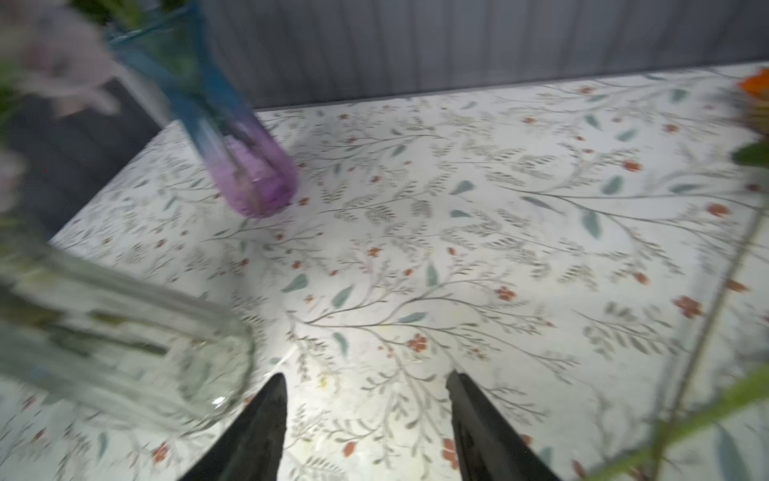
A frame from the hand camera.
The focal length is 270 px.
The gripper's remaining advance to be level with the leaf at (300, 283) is 19.3 centimeters.
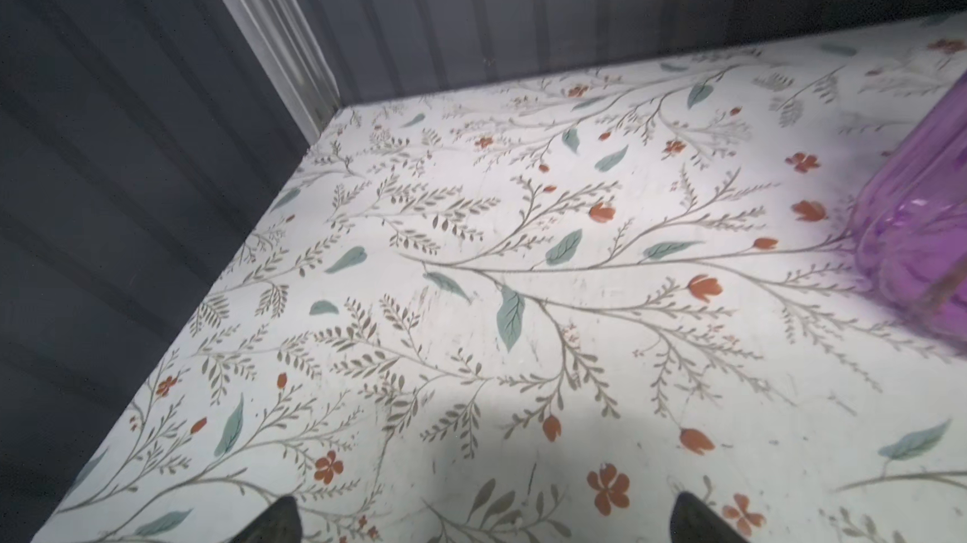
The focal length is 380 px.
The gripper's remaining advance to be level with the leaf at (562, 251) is 15.0 centimeters.
